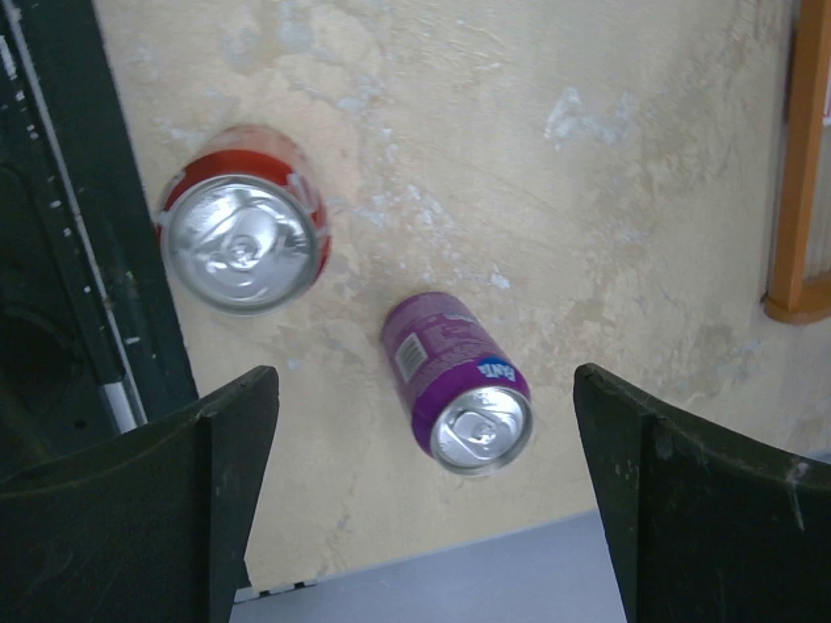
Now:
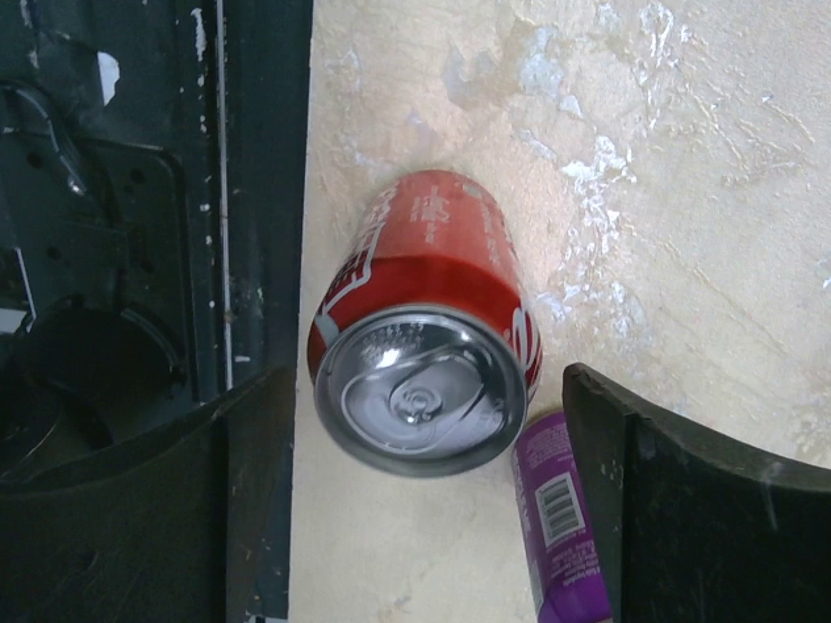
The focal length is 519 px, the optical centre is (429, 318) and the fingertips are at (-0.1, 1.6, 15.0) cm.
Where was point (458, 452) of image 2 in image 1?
[287, 291]
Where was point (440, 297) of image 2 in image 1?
[231, 171]
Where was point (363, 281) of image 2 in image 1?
[180, 180]
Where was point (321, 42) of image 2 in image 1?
[114, 46]
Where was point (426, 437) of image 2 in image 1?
[258, 280]
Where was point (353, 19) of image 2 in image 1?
[134, 22]
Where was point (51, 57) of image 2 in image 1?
out of view
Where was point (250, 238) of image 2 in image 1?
[106, 229]
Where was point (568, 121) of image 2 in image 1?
[328, 67]
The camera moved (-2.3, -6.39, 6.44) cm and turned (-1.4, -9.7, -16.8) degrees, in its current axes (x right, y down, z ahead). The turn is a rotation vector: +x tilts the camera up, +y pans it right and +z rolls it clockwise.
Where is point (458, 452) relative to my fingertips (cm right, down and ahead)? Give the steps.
Match in image 1: (287, 291)
Lens distortion: small
Corrected for the turn = (287, 291) rotated by (1.4, 9.7, 16.8) degrees = (392, 253)
Disparity in y = 253 - 452 = -199 px
Pixels from centre = 253 - 318 = -65 px
Depth = (focal length · move down - pixels from centre · move ahead) / disparity = (519 · (-6.39) - (-65) · 6.44) / (-199) = (-3316.41 - (-418.6)) / (-199) = -2897.81 / (-199) = 14.6 cm
Right of the camera = (x - centre x) · depth / focal length = (458 - 429) · 14.6 / 519 = 0.8 cm
Down from the camera = (y - centre y) · depth / focal length = (452 - 318) · 14.6 / 519 = 3.8 cm
From the fingertips = (right, down, depth) - fingertips = (0.8, 3.8, 14.6) - (-0.1, 1.6, 15.0) = (0.9, 2.2, -0.4) cm
Between the fingers? maybe
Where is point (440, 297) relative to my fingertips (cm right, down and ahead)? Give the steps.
Match in image 1: (231, 171)
Lens distortion: small
Corrected for the turn = (231, 171) rotated by (1.4, 9.7, 16.8) degrees = (374, 127)
Disparity in y = 127 - 297 = -170 px
Pixels from centre = 127 - 318 = -191 px
Depth = (focal length · move down - pixels from centre · move ahead) / disparity = (519 · (-6.39) - (-191) · 6.44) / (-170) = (-3316.41 - (-1230.04)) / (-170) = -2086.37 / (-170) = 12.3 cm
Right of the camera = (x - centre x) · depth / focal length = (440 - 429) · 12.3 / 519 = 0.3 cm
Down from the camera = (y - centre y) · depth / focal length = (297 - 318) · 12.3 / 519 = -0.5 cm
From the fingertips = (right, down, depth) - fingertips = (0.3, -0.5, 12.3) - (-0.1, 1.6, 15.0) = (0.4, -2.1, -2.7) cm
Between the fingers? no
